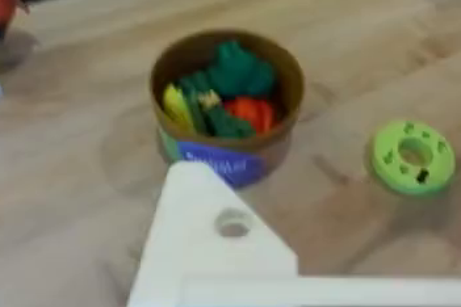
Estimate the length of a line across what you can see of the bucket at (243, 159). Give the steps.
Physical size ≈ 12.9 cm
Edge pixels: (150, 81), (293, 125)
Size in pixels = √((293 − 150)² + (125 − 81)²) = 150 px
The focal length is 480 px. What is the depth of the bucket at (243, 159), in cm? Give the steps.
Depth = focal length × physical size / size in pixels = 480 × 12.9 / 150 = 41.3 cm
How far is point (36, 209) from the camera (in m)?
0.420
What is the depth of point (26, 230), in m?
0.407
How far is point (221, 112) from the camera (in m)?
0.429
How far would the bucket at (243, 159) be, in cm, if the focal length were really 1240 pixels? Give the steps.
Depth = focal length × physical size / size in pixels = 1240 × 12.9 / 150 = 106.6 cm
